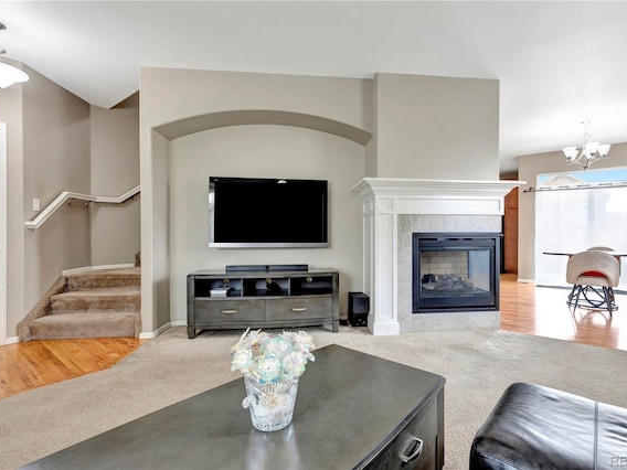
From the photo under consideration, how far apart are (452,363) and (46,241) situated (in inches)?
167

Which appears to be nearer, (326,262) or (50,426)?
(50,426)

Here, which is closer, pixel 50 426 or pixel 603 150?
pixel 50 426

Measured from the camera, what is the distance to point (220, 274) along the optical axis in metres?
3.36

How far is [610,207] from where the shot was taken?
575 cm

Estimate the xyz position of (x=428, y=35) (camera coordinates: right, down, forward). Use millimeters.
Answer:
(1001, -1720, 2779)

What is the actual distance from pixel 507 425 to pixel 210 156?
3.67 meters

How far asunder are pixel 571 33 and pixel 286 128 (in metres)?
2.84

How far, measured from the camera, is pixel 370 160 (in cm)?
375

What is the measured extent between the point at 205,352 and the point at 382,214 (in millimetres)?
2129

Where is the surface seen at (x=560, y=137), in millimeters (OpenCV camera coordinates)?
(4305, -1701, 5500)

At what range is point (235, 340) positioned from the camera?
3.22 meters

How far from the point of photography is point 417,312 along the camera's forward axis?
11.3ft

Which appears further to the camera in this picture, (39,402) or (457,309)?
(457,309)

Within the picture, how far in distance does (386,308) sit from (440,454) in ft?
6.88

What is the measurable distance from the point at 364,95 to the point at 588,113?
11.2 feet

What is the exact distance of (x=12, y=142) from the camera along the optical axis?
3.25 metres

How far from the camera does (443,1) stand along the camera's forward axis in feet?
7.72

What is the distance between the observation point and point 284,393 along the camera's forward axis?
1.02 metres

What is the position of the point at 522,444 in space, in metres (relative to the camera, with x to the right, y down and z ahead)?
(0.64, 0.64, 0.98)

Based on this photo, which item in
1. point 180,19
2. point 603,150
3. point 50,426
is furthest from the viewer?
point 603,150

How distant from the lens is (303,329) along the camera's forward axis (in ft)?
11.8

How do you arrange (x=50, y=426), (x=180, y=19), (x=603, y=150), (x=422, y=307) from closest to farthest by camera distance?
1. (x=50, y=426)
2. (x=180, y=19)
3. (x=422, y=307)
4. (x=603, y=150)
